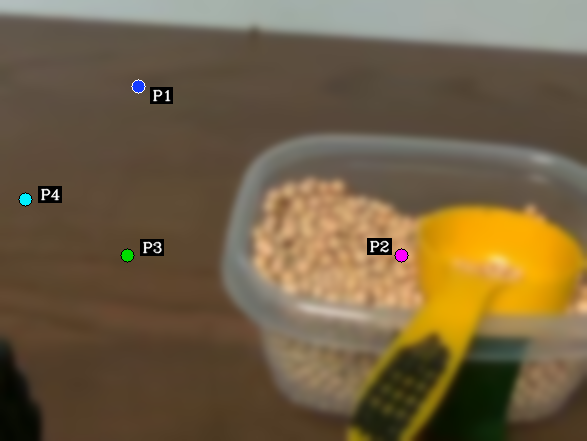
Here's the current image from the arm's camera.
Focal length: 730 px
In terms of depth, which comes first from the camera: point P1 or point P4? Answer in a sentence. Between point P1 and point P4, the one more in the foreground is point P4.
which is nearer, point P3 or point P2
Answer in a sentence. Checking point P3 against point P2, the one with less depth is point P2.
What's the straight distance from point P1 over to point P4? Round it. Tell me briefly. Straight-line distance, point P1 to point P4: 0.14 m.
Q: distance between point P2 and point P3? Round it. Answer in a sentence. The 3D distance between point P2 and point P3 comes to 0.15 m.
